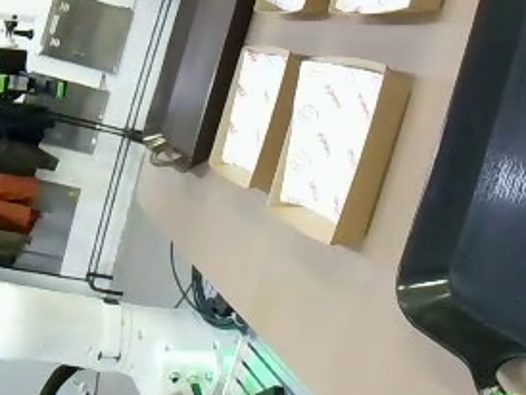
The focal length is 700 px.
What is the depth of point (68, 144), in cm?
419.9
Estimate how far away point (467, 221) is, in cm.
42.5
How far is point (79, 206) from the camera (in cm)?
434.6
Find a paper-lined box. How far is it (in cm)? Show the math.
Position in the image: (348, 108)
Opposite edges: (315, 238), (359, 59)
Apparent size = √((359 - 315)² + (238 - 59)²) = 184 px
True size ≈ 15.3 cm
Distance = focal length × true size / apparent size = 700 × 15.3 / 184 = 58.2 cm
